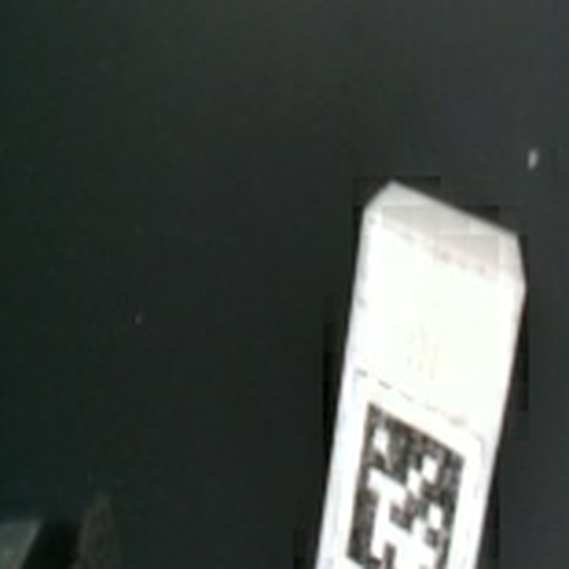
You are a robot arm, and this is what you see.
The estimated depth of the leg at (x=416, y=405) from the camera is 11.3 cm.
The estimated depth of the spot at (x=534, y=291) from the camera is 13.1 cm.
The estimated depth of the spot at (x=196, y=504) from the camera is 16.9 cm.
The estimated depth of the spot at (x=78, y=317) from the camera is 17.5 cm.
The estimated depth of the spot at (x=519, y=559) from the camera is 14.0 cm.
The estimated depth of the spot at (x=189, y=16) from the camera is 15.2 cm.
